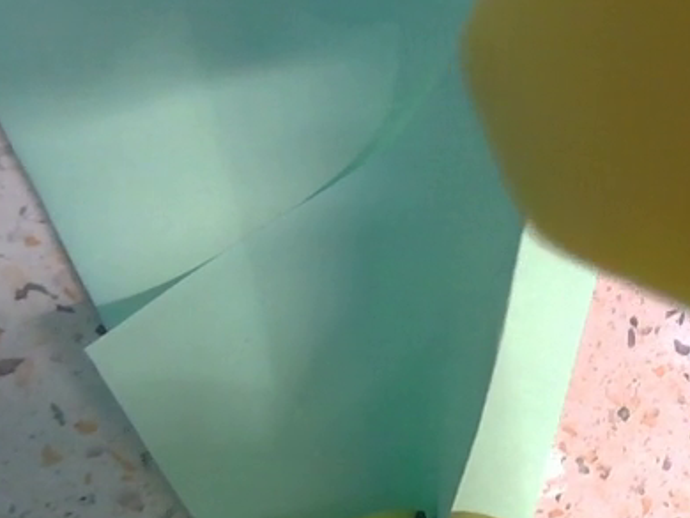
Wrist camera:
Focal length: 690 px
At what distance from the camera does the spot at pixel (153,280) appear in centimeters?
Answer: 8.8 centimetres
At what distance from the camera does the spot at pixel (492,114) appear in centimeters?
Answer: 4.2 centimetres
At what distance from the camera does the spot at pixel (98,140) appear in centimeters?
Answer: 8.7 centimetres
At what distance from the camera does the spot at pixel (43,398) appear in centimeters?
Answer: 8.3 centimetres
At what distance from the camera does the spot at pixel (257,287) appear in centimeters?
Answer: 9.2 centimetres
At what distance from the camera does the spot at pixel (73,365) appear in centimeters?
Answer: 8.4 centimetres
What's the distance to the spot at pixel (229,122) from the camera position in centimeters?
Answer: 9.3 centimetres
